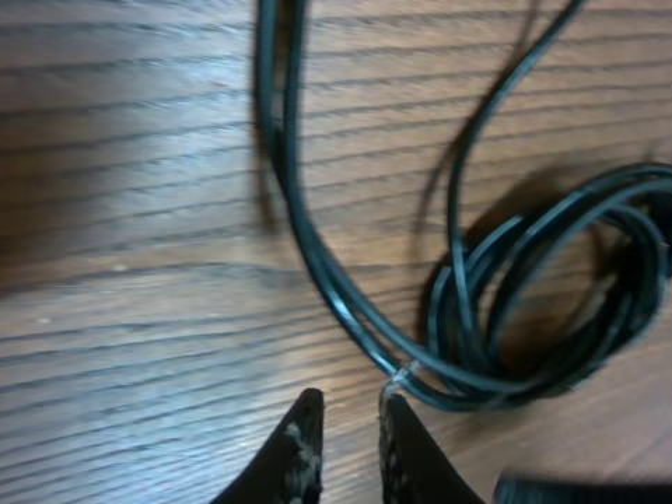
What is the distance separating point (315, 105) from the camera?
12.1 cm

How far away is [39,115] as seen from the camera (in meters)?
0.096

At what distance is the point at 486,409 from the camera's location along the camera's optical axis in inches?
6.99

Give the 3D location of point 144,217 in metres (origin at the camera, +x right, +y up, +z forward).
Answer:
(-0.045, 0.008, 0.110)

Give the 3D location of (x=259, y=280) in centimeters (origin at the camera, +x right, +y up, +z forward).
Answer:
(-2.1, -0.8, 12.7)

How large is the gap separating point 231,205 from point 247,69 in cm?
3.3

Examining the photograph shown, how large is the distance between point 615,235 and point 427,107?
0.409 ft

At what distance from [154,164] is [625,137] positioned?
0.606 ft

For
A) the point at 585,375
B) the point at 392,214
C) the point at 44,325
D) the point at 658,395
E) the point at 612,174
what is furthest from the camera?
the point at 658,395

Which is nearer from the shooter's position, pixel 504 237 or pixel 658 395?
pixel 504 237

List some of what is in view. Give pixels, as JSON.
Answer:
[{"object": "thin black cables", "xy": [657, 266]}]

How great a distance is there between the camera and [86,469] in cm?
11.9

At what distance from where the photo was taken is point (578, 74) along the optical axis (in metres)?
0.163

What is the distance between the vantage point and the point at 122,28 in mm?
98

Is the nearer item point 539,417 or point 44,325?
point 44,325

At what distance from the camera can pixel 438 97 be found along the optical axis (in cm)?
13.8

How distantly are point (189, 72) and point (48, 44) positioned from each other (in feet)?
0.089

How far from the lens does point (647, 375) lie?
254mm
